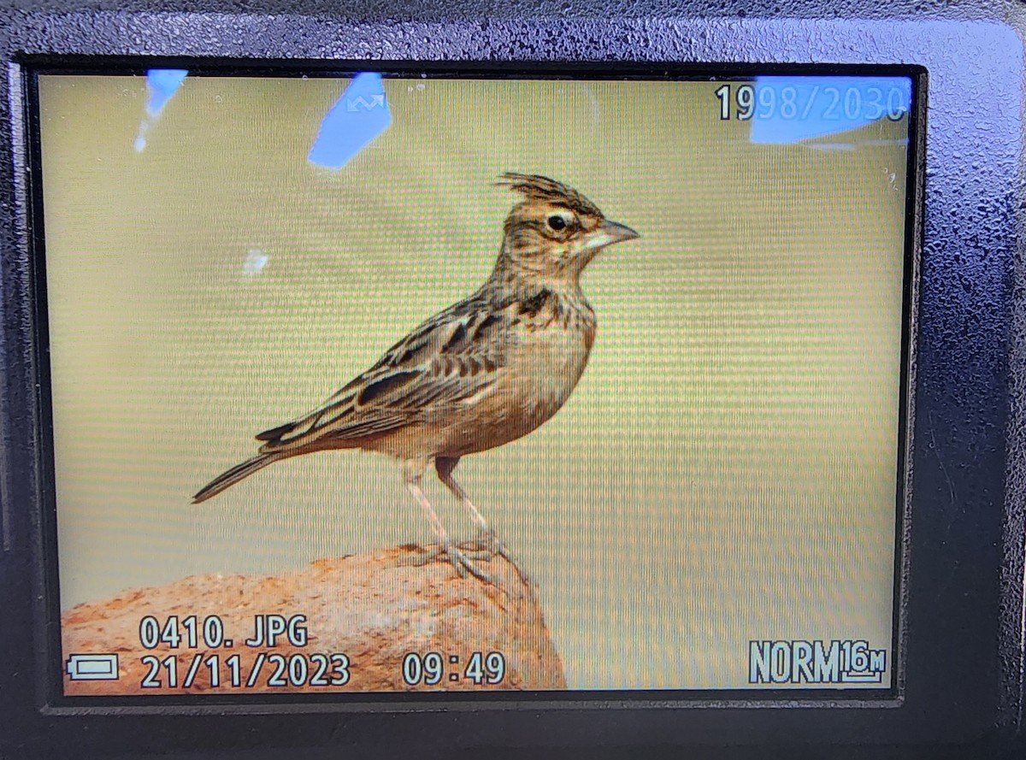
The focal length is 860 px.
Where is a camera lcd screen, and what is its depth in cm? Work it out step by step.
Location: (475, 381)
Opposite edges: (44, 381), (906, 381)
Apparent span = 906 - 44 = 862 px
Actual span ~ 6.1 cm
Depth = focal length * actual span / apparent span = 860 * 6.1 / 862 = 6.1 cm
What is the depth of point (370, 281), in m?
0.060
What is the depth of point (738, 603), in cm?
6.3
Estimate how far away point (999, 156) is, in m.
0.060
